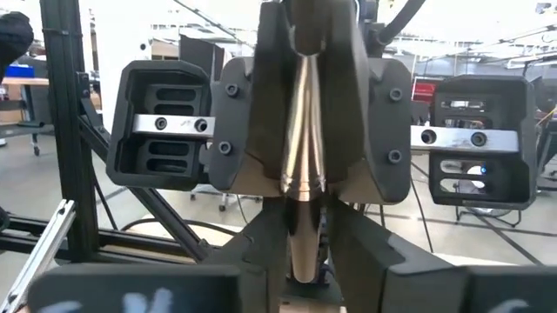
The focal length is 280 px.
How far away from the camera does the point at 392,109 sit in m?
0.111

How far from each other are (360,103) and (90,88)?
17.17 inches

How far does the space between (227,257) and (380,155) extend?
0.235ft

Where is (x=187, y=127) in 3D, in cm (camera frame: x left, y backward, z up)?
(4.5, -13.9, 1.5)

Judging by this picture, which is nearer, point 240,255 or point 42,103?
point 240,255

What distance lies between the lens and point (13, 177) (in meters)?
2.734

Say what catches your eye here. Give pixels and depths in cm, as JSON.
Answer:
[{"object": "silvery ferrule", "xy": [304, 130], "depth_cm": 8.3}]

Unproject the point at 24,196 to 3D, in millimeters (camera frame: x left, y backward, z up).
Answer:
(2183, -2391, -331)

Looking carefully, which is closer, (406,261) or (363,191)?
(406,261)

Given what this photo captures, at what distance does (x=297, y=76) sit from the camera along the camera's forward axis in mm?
75

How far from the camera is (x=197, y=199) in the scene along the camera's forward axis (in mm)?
2727

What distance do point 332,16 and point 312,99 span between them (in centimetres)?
2.1

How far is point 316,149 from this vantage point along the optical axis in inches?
3.41

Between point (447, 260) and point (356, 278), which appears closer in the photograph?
point (356, 278)

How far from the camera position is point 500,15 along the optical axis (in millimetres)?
3866

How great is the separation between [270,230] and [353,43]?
2.06 inches

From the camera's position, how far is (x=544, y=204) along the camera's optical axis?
10.411 feet

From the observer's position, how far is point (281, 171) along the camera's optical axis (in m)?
0.096
